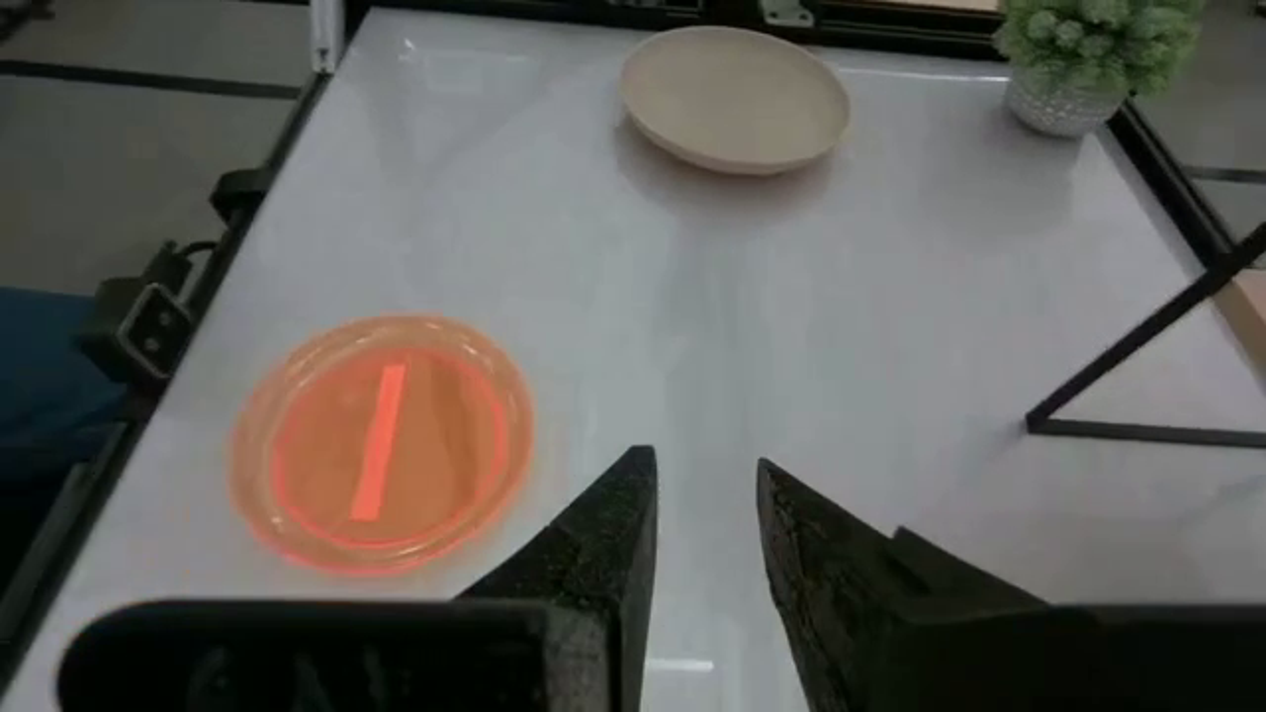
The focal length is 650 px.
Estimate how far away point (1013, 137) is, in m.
0.580
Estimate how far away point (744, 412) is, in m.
0.387
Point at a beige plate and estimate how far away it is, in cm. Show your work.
Position in the image: (736, 99)
Edges: (622, 82), (846, 120)
Apparent span = sqrt((846 - 622)^2 + (120 - 82)^2) = 227 px
Real span ≈ 19.5 cm
Depth = focal length * real span / apparent span = 650 * 19.5 / 227 = 55.8 cm
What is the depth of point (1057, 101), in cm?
54.3
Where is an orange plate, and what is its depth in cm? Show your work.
Position in the image: (384, 426)
Edges: (232, 445), (531, 445)
Apparent span = 531 - 232 = 299 px
Real span ≈ 15.5 cm
Depth = focal length * real span / apparent span = 650 * 15.5 / 299 = 33.7 cm
